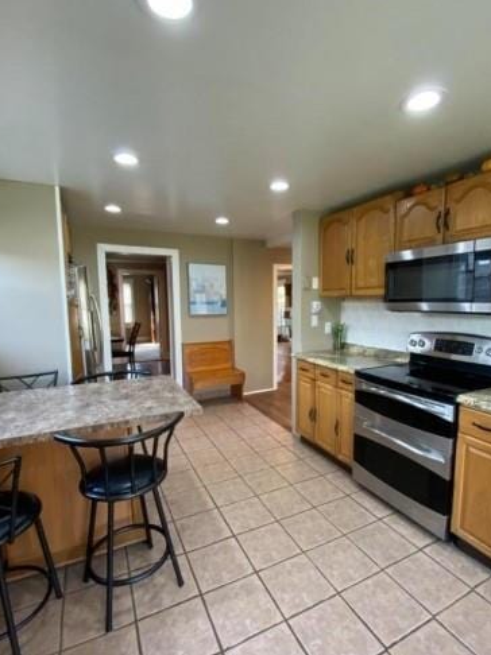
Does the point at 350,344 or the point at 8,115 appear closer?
the point at 8,115

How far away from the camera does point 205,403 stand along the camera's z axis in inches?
191

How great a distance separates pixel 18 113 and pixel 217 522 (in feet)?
8.40

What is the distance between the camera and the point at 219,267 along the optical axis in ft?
16.3

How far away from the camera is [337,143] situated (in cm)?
198

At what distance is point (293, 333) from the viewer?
348 cm

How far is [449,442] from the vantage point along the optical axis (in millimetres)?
1855

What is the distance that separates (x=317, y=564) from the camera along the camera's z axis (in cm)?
183

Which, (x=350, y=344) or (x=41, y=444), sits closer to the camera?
(x=41, y=444)

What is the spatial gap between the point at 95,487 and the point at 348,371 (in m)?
1.91

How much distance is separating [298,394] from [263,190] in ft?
6.40

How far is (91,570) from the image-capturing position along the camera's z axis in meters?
1.73

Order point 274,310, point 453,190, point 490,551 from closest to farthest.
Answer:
point 490,551 → point 453,190 → point 274,310

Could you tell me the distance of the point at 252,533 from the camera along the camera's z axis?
82.9 inches

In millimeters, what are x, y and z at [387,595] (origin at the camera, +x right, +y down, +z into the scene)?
(713, 1336, 1615)

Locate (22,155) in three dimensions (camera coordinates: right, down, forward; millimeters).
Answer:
(-1375, -1063, 2178)

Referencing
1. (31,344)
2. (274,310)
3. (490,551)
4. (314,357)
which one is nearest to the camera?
(490,551)

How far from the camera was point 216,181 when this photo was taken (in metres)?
2.65

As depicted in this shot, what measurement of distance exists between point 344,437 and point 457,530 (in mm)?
1013

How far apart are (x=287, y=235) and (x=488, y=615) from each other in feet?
13.2

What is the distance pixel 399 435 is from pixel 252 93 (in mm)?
2115

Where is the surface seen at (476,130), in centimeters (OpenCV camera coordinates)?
(127, -108, 181)

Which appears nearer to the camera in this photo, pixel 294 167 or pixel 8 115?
pixel 8 115
